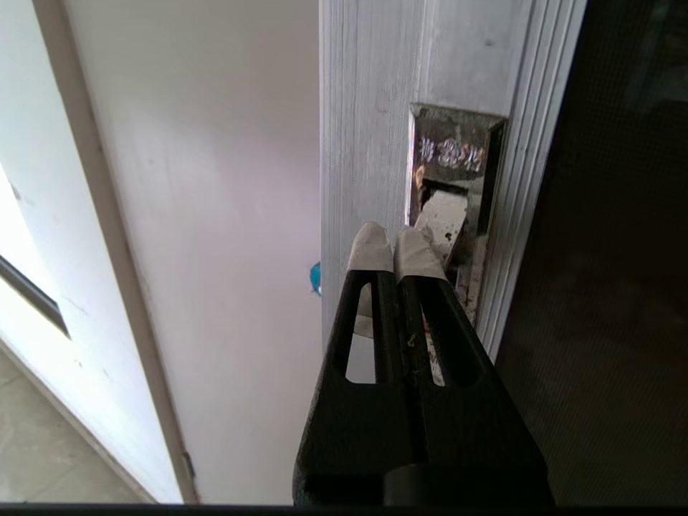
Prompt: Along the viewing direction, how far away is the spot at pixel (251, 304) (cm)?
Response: ~63.9 centimetres

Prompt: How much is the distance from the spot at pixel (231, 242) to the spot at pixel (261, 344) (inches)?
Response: ~6.3 inches

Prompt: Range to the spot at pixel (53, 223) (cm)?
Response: ~93.4 centimetres

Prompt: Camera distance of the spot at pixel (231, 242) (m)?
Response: ~0.604 metres

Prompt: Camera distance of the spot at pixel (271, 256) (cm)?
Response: ~56.1 centimetres

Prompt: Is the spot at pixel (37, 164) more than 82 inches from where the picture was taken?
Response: No

